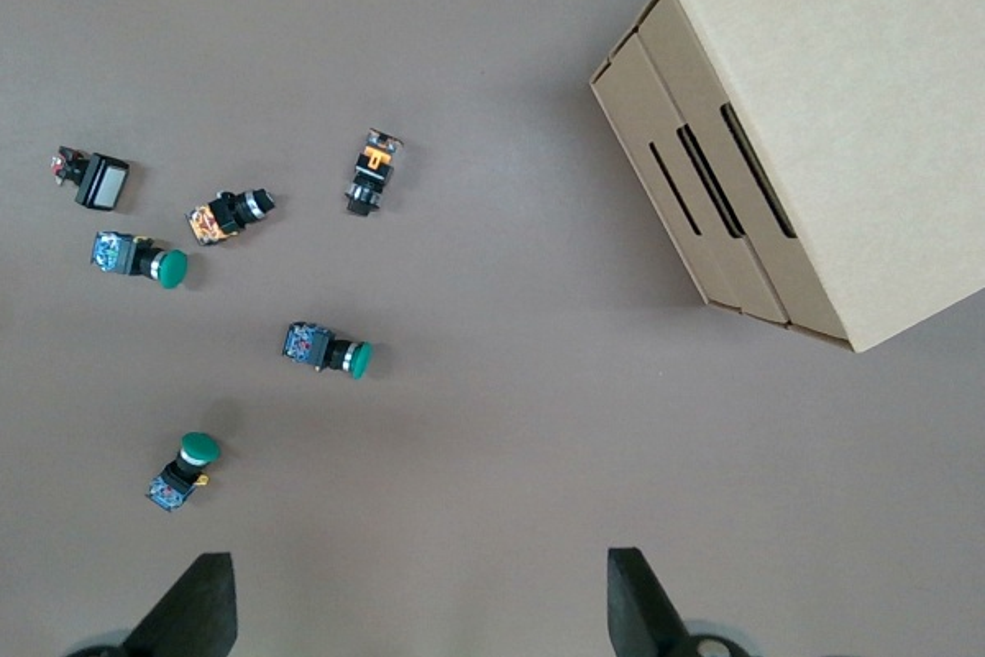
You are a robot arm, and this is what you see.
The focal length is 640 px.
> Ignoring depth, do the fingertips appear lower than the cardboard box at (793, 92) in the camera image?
yes
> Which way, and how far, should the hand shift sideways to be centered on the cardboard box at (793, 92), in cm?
right: 19.6 centimeters
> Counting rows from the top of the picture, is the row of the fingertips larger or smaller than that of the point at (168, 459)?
larger
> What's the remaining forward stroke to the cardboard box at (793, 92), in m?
0.205 meters
